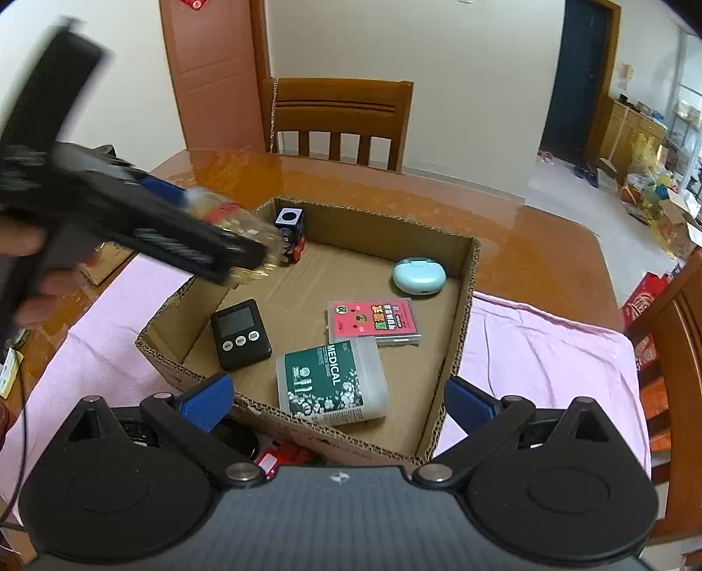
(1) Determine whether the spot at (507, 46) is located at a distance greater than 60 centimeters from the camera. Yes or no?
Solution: Yes
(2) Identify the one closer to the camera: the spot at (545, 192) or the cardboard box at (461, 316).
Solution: That would be the cardboard box at (461, 316).
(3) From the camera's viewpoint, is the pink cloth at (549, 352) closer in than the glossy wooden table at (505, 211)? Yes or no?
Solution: Yes
